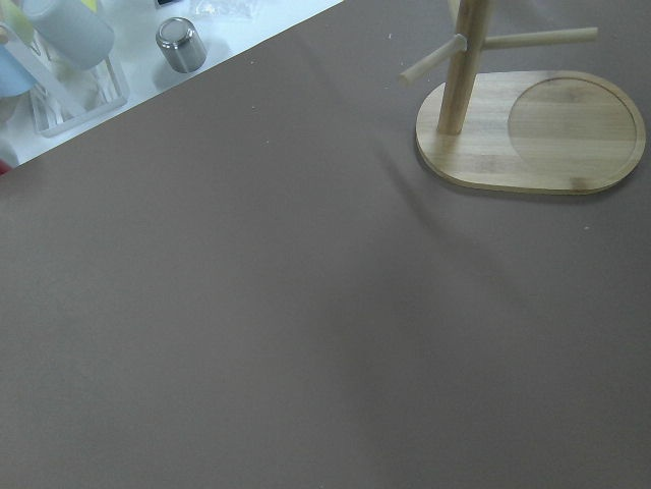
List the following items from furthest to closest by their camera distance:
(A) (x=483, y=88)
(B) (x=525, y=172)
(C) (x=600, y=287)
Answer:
(A) (x=483, y=88), (B) (x=525, y=172), (C) (x=600, y=287)

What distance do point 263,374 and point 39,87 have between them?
21.94 inches

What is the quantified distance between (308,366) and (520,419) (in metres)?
0.184

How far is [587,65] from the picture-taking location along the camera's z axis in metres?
0.498

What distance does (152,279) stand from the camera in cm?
47.5

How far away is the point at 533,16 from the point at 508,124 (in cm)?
15.1

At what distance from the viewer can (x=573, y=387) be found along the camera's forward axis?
396 mm

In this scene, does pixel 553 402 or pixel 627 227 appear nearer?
pixel 553 402

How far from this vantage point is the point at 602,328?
409 mm

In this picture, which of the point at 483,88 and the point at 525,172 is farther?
the point at 483,88

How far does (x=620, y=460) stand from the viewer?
1.225 ft

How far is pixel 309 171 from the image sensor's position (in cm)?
49.5

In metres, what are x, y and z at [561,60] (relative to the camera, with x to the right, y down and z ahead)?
(0.252, -0.199, 0.504)

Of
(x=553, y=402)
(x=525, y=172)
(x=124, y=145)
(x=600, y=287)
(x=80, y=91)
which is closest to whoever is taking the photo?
(x=553, y=402)

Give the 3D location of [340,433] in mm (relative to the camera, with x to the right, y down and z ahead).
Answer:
(12, 159, 405)

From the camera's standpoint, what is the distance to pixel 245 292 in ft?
1.503

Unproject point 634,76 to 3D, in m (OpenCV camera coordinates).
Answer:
(0.319, -0.176, 0.487)

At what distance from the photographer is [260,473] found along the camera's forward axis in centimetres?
40.2

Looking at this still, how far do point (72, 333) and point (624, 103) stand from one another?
1.948 feet

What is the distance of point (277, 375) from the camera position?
428 mm

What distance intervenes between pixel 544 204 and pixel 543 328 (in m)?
0.120

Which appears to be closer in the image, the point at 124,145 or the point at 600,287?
the point at 600,287

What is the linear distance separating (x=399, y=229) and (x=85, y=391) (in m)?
0.334
